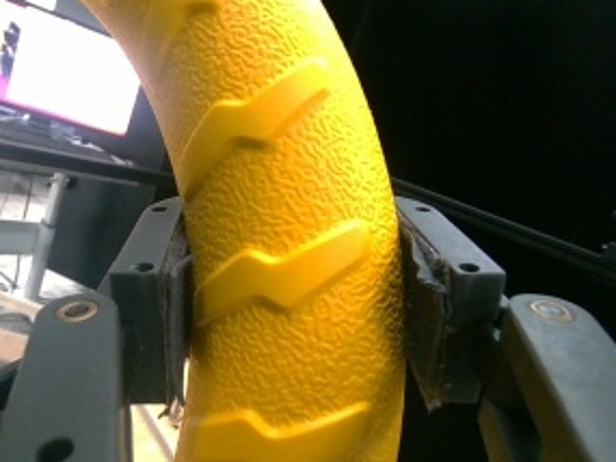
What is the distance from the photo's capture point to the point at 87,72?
5.525 feet

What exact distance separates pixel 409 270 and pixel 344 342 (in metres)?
0.020

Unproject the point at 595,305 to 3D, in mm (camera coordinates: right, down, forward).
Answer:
(649, 171, 1136)

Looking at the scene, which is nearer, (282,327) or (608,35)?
(282,327)

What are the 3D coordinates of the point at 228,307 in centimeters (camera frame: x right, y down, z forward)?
(-1.4, 1.4, 8.3)

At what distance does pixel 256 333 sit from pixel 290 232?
0.061 ft

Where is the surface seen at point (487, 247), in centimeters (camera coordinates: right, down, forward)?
(45.5, 4.3, 125.8)

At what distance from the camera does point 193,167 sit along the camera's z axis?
0.283 ft

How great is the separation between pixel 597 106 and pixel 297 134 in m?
1.308

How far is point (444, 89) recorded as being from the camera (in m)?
1.363

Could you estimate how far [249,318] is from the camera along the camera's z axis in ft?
0.267

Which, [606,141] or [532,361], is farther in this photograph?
[606,141]

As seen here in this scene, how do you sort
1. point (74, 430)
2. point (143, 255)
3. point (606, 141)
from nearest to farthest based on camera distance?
1. point (74, 430)
2. point (143, 255)
3. point (606, 141)

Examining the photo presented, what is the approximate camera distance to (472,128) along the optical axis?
131.5cm

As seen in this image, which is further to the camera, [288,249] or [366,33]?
[366,33]

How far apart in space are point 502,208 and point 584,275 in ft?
0.784

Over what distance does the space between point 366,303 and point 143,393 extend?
0.042m

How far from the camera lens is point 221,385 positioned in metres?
0.082

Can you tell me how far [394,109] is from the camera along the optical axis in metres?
1.437

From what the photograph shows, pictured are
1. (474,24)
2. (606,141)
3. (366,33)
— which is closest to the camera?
(606,141)

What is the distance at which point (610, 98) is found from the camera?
3.806ft

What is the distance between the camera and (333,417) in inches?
3.16

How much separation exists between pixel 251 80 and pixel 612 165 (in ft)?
4.202
